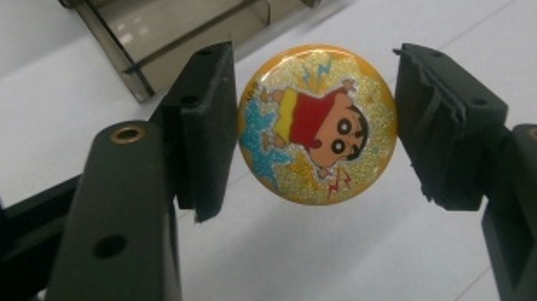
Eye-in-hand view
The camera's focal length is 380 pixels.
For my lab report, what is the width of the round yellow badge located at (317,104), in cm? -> Maybe 4.5 centimetres.
